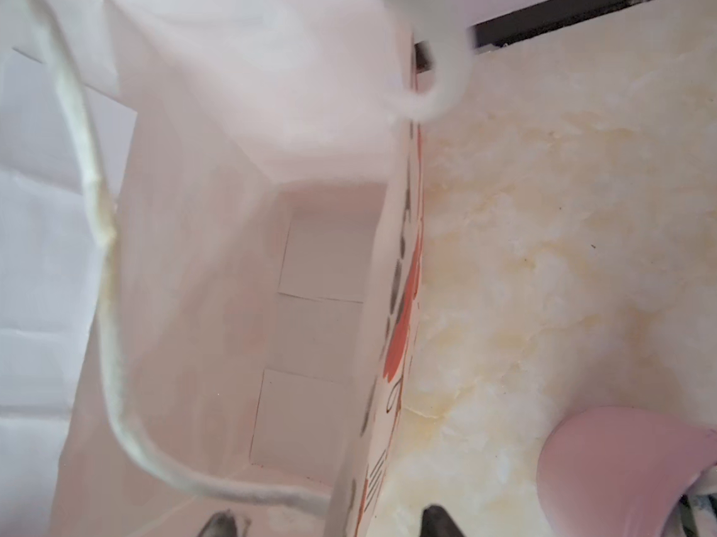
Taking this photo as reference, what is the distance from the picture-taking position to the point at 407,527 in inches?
12.20

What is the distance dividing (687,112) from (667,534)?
297 millimetres

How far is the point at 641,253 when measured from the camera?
32.2 cm

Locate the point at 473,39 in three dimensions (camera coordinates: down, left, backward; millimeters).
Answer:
(-188, -99, -391)

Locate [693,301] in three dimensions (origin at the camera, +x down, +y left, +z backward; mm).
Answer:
(23, -229, -310)

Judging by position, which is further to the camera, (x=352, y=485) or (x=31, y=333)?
(x=31, y=333)

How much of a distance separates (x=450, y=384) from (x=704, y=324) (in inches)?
6.80

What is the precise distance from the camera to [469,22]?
398 millimetres

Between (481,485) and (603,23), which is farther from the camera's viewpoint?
(603,23)

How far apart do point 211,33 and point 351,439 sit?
0.14m

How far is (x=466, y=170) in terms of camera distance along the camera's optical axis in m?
0.36

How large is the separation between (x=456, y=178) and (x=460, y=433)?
18.8 cm

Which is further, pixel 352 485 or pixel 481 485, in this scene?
pixel 481 485

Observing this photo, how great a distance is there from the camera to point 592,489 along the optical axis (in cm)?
21.5

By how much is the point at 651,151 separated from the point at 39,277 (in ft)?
1.28

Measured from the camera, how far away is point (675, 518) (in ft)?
0.52

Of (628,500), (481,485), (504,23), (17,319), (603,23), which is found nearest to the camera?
(17,319)

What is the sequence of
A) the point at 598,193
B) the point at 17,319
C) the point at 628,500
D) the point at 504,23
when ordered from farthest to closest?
1. the point at 504,23
2. the point at 598,193
3. the point at 628,500
4. the point at 17,319

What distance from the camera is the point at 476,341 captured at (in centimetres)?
32.9

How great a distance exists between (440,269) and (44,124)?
0.27 meters

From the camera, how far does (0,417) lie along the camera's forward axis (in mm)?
127

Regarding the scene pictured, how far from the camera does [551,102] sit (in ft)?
1.17

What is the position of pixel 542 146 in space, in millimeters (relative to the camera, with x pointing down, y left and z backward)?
(-89, -143, -351)
